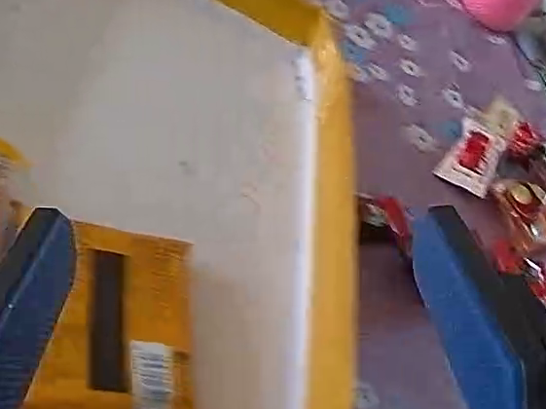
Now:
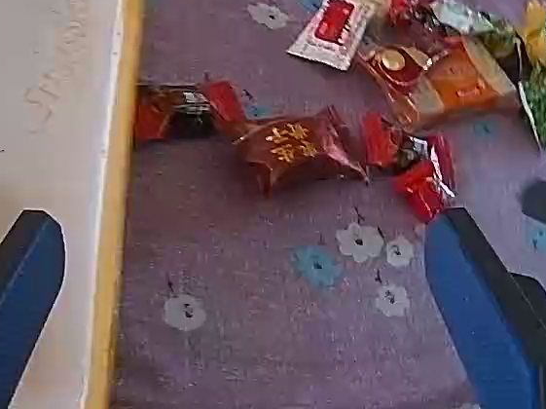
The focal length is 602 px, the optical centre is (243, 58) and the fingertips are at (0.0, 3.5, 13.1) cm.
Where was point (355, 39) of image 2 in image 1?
[490, 170]
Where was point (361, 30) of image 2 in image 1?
[495, 163]
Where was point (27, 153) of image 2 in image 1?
[244, 244]
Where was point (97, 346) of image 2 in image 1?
out of view
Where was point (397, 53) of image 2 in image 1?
[525, 188]
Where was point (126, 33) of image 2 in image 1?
[325, 144]
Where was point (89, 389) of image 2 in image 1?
out of view
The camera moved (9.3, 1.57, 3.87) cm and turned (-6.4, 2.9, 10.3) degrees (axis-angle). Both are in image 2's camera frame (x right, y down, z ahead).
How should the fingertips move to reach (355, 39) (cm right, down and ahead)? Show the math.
Same point in image 1: (490, 170)
Lens distortion: too large to triangulate
Depth ≈ 37.4 cm
Right of the camera = (x − centre x) × depth / focal length = (355 − 243) × 37.4 / 602 = 7.0 cm
Down from the camera = (y − centre y) × depth / focal length = (39 − 58) × 37.4 / 602 = -1.2 cm
From the fingertips = (right, down, depth) − fingertips = (7.0, -1.2, 37.4) − (0.0, 3.5, 13.1) = (7.0, -4.7, 24.3) cm
Is that point where the fingertips would close? no
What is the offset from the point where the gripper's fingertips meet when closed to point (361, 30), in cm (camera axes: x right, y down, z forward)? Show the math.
Same point in image 1: (495, 163)
Lens distortion: too large to triangulate
Depth ≈ 38.1 cm
Right of the camera = (x − centre x) × depth / focal length = (361 − 243) × 38.1 / 602 = 7.5 cm
Down from the camera = (y − centre y) × depth / focal length = (30 − 58) × 38.1 / 602 = -1.8 cm
From the fingertips = (right, down, depth) − fingertips = (7.5, -1.8, 38.1) − (0.0, 3.5, 13.1) = (7.5, -5.3, 25.0) cm
Is that point where the fingertips would close? no
